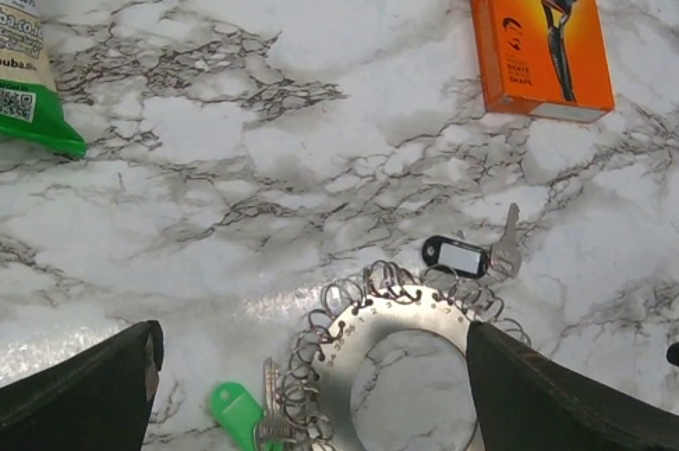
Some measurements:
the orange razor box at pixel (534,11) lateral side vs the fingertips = right
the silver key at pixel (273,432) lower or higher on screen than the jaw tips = lower
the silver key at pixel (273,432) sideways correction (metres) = 0.027 left
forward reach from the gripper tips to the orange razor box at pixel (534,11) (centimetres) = 31.8
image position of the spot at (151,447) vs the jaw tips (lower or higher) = lower
